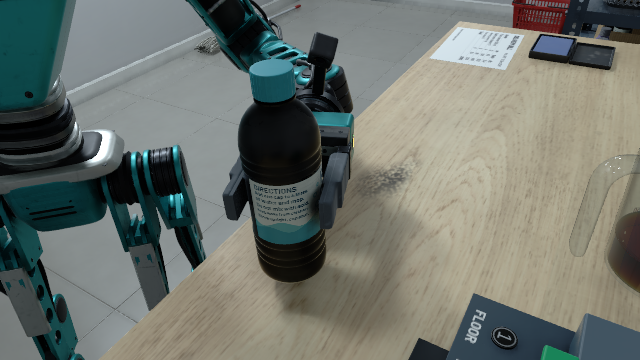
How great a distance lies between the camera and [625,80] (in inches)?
32.12

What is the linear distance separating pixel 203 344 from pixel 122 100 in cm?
280.6

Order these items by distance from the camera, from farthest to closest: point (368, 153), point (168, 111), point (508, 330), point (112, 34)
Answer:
point (112, 34), point (168, 111), point (368, 153), point (508, 330)

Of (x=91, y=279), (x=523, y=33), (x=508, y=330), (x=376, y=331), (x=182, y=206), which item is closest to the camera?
(x=508, y=330)

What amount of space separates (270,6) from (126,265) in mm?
3143

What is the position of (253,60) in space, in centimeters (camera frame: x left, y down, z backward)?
(10.1, -18.1, -69.7)

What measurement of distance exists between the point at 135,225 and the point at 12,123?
0.251 meters

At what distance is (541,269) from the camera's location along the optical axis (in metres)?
0.471

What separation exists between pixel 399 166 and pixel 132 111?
2.504 metres

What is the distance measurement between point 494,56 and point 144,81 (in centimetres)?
271.8

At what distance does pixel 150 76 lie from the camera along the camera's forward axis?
10.460ft

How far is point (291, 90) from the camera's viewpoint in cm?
33.7

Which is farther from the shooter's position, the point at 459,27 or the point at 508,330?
the point at 459,27

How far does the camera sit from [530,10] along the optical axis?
366.1 centimetres

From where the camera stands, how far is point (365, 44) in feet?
11.570

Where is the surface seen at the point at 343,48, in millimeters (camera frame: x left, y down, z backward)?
(-178, -994, -3476)

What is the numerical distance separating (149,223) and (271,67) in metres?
0.519

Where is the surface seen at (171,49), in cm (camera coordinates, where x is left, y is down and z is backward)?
(108.9, -95.7, -337.3)

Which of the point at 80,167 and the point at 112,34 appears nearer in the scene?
the point at 80,167

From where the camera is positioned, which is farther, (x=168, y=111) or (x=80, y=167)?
(x=168, y=111)

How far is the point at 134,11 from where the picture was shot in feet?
9.965

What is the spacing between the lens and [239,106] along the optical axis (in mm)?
2768

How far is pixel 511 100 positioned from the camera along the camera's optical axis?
77.1cm
